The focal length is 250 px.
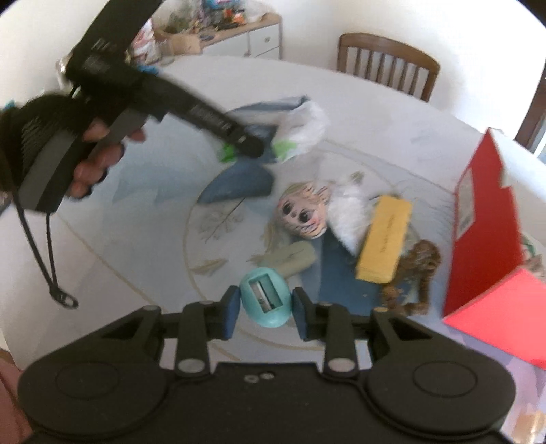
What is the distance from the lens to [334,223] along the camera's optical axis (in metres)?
0.22

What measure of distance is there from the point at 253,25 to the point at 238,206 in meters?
1.02

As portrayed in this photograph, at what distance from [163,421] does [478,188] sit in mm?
310

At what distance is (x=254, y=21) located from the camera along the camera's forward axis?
866 mm

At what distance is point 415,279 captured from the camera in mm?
207

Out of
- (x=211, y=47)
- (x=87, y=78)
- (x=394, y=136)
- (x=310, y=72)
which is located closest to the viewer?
(x=87, y=78)

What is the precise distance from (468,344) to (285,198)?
237mm

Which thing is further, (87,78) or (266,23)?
(266,23)

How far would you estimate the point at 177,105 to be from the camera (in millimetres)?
129

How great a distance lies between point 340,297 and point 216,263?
0.12 m

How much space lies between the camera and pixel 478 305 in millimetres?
142

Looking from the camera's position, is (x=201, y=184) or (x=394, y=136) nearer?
(x=201, y=184)

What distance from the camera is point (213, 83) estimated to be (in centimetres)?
47.1

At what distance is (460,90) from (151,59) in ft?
4.14

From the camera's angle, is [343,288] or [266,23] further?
[266,23]

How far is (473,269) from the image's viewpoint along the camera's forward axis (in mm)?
163

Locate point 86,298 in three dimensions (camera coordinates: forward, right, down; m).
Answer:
(0.208, -0.189, 0.068)

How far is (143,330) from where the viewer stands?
0.230 feet

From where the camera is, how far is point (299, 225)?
0.744ft

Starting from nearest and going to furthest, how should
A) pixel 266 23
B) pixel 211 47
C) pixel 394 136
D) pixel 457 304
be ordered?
1. pixel 457 304
2. pixel 394 136
3. pixel 211 47
4. pixel 266 23

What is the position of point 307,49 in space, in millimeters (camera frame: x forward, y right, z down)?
(1008, 196, -908)

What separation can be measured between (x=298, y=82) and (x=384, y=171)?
295 mm

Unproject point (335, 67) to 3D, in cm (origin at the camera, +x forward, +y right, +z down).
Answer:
(102.0, 33.0, -81.3)
